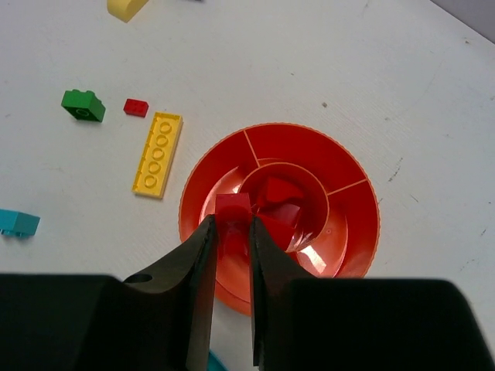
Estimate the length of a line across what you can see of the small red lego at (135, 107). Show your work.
True size ≈ 2.7 cm
Opposite edges: (125, 105), (147, 110)
Apparent size = √((147 − 125)² + (110 − 105)²) = 23 px
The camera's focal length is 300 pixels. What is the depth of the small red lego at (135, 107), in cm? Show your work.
Distance from the camera = focal length × true size / apparent size = 300 × 2.7 / 23 = 35.2 cm
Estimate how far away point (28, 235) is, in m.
0.314
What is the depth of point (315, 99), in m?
0.357
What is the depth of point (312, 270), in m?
0.278
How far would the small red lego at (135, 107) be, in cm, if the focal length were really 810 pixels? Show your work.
Distance from the camera = focal length × true size / apparent size = 810 × 2.7 / 23 = 95.1 cm
